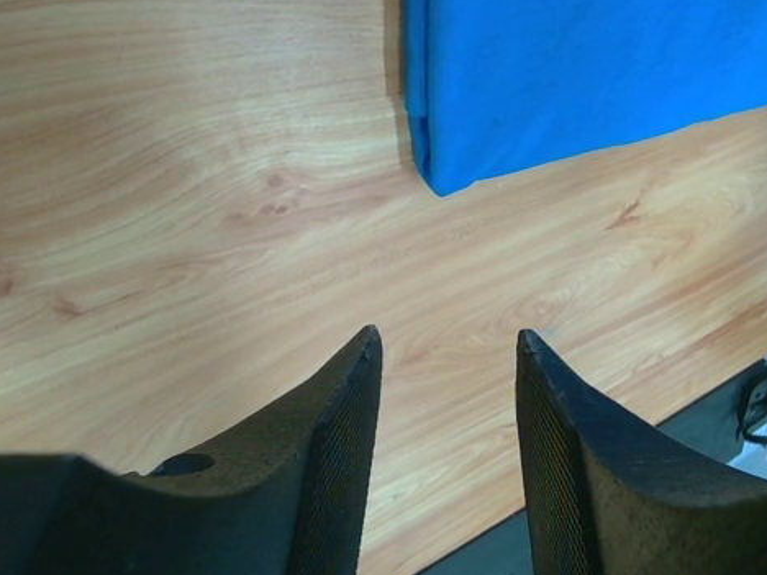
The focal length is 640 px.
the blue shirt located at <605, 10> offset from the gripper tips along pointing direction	15.0 cm
